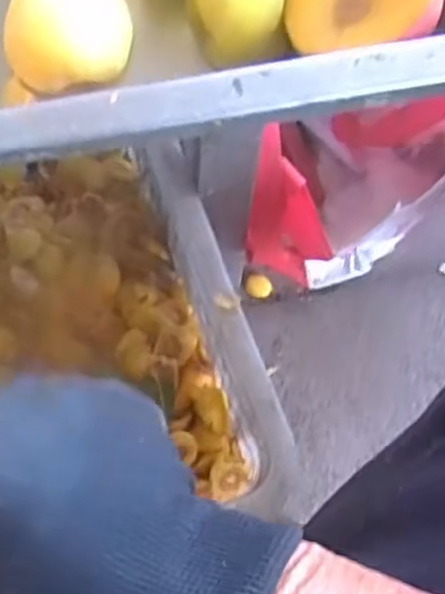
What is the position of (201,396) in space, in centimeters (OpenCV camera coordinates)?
(-1.7, 8.1, 62.7)

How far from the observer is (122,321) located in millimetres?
667

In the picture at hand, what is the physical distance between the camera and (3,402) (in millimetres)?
211

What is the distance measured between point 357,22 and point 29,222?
433 mm

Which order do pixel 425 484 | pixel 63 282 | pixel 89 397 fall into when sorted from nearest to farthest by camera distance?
pixel 89 397
pixel 425 484
pixel 63 282

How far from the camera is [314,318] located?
0.800 m

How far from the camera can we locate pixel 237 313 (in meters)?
0.500

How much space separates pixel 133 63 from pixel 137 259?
11.39 inches

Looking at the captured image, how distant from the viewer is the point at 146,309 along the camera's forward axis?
66.8cm

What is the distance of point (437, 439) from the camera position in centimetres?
39.3

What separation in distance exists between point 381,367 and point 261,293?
0.140 metres

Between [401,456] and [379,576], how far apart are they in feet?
0.566

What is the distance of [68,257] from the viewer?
2.297 feet

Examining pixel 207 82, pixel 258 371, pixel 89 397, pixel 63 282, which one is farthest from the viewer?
pixel 63 282

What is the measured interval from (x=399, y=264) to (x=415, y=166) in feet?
0.501

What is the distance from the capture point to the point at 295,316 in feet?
2.630

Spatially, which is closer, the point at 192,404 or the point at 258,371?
the point at 258,371

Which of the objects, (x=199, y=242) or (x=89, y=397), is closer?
(x=89, y=397)

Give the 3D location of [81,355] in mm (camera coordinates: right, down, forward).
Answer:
(-123, 51, 671)

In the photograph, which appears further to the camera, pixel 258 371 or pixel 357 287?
pixel 357 287

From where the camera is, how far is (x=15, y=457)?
200mm

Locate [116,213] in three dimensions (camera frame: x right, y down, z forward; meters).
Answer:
(-0.101, -0.078, 0.737)

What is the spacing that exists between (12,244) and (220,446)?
0.887 ft
